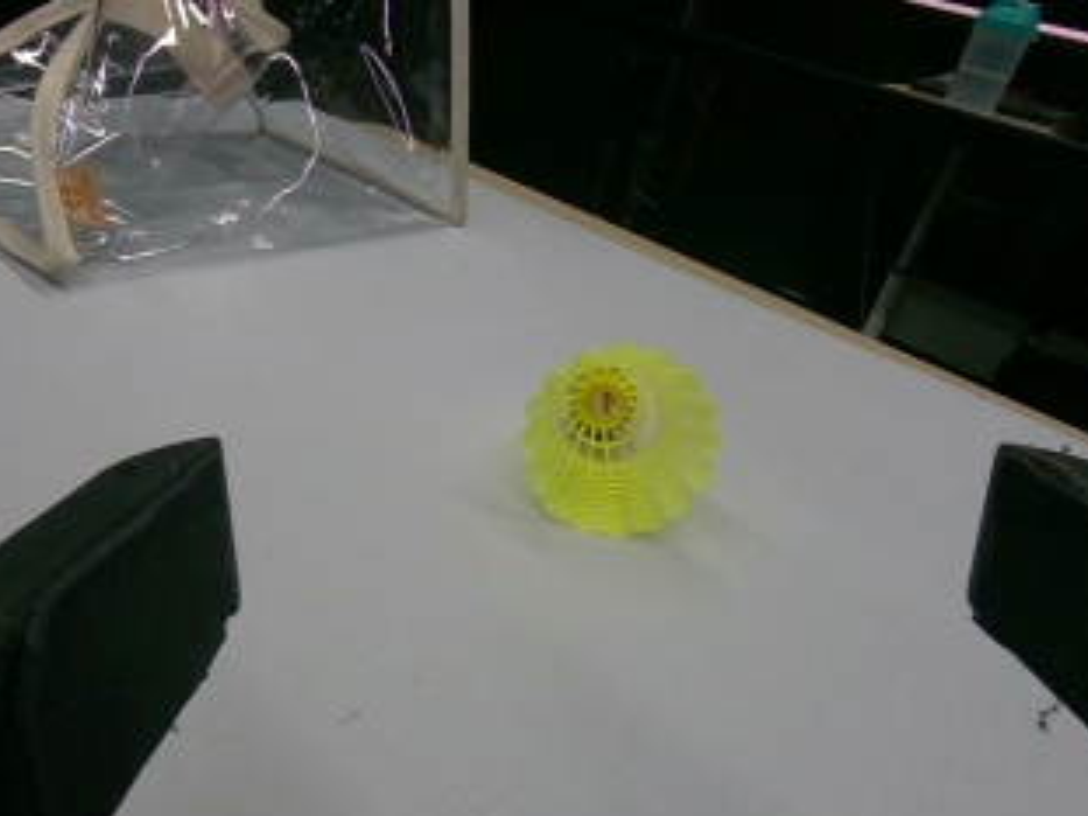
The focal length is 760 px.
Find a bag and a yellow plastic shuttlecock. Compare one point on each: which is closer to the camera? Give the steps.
Bag: pixel (145, 131), depth ≈ 41.9 cm
Yellow plastic shuttlecock: pixel (617, 436), depth ≈ 26.9 cm
Compare the depths: 26.9 < 41.9
Closer: yellow plastic shuttlecock
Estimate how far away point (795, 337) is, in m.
0.44
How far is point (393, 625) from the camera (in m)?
0.21
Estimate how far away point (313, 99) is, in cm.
52.9
